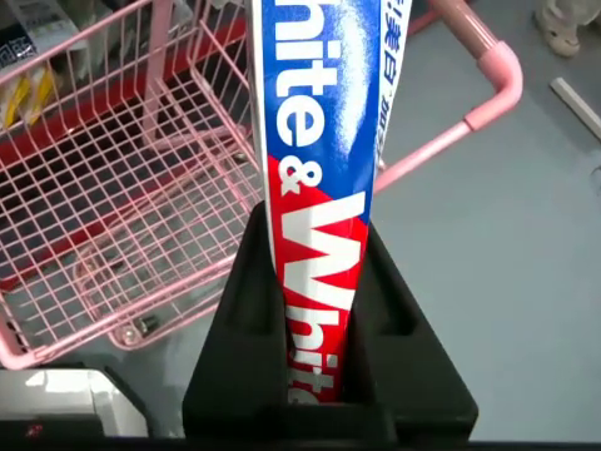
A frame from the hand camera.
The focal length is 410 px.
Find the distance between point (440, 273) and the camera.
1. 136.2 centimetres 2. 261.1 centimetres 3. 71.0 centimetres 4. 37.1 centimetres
1. 136.2 centimetres

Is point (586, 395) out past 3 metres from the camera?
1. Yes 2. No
2. No

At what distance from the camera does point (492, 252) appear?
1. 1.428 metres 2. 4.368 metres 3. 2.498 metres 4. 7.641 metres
1. 1.428 metres

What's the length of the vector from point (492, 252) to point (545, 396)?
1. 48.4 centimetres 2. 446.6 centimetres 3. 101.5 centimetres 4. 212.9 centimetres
1. 48.4 centimetres

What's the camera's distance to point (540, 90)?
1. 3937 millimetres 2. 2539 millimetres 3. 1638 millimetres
3. 1638 millimetres

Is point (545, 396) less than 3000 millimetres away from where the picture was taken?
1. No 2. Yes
2. Yes

